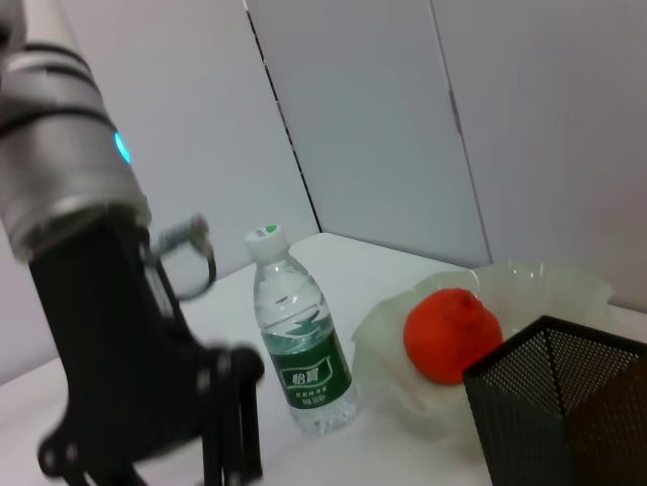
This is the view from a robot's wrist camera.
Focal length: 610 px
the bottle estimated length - 17.9 cm
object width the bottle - 5.8 cm
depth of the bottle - 48.4 cm
